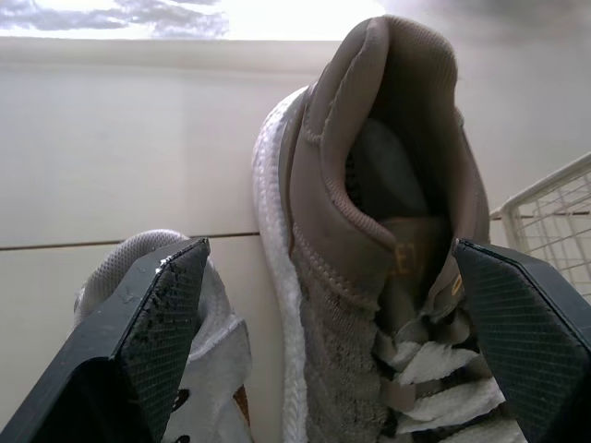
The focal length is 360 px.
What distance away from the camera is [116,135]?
199mm

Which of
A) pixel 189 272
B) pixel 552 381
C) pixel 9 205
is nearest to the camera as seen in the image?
pixel 552 381

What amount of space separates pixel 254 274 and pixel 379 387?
0.274 ft

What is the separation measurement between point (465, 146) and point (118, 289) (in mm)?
115

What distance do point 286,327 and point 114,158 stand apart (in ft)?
0.42

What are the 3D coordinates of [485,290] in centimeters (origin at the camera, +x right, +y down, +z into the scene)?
(4.6, 1.6, 8.7)

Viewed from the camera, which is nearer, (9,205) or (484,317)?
(484,317)

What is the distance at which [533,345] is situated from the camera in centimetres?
6.8

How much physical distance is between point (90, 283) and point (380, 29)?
132 millimetres

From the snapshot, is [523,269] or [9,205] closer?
[523,269]

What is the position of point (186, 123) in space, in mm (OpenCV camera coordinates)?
(-64, -59, 209)

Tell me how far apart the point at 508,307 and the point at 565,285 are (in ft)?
0.04

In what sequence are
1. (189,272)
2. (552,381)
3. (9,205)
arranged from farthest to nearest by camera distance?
(9,205) > (189,272) > (552,381)

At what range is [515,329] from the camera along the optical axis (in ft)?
0.24

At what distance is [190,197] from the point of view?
194 millimetres

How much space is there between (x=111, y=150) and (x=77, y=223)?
44 mm

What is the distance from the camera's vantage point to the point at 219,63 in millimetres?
225

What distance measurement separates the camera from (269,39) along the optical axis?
0.779ft

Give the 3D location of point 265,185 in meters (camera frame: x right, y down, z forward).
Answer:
(-0.017, -0.020, 0.193)

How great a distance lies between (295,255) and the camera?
162 millimetres

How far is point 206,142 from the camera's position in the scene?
0.678 ft

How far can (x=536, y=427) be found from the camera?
2.65 inches
